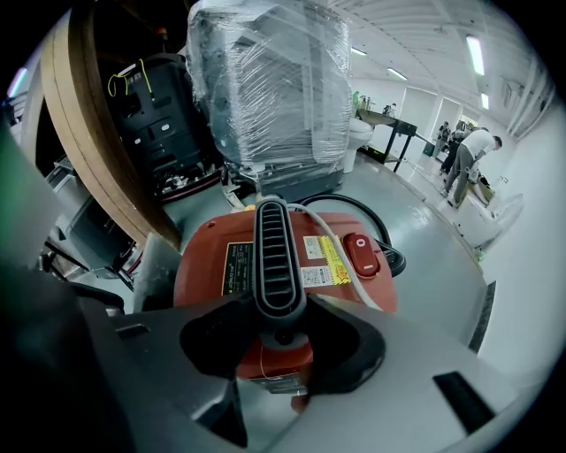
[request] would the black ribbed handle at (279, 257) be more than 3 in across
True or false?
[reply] false
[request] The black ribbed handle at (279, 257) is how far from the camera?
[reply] Looking through the camera, the black ribbed handle at (279, 257) is about 9.6 cm away.
